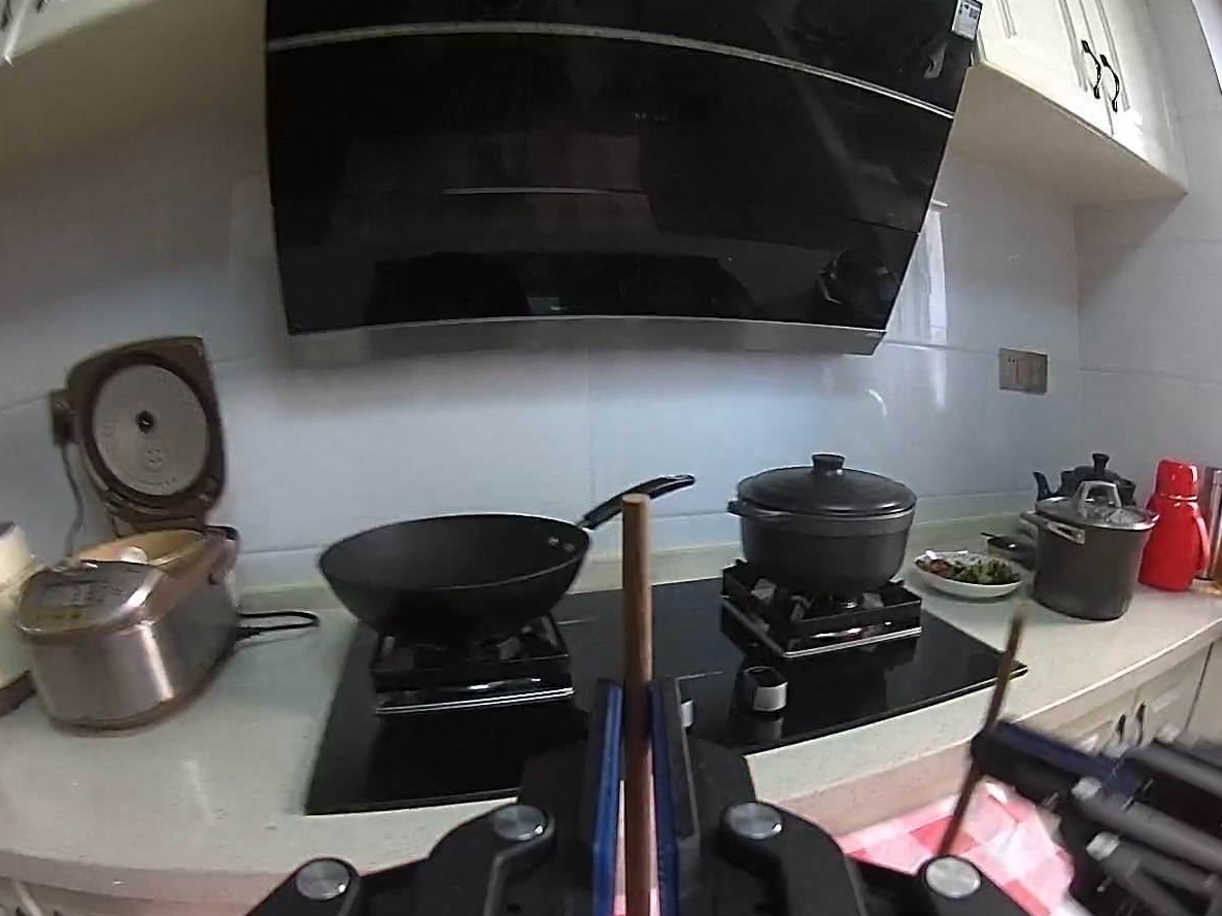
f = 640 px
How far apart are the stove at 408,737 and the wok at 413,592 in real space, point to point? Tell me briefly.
About 14.6 cm.

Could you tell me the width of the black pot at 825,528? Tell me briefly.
Roughly 22.6 cm.

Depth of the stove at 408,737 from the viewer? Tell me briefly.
That's 57.9 cm.

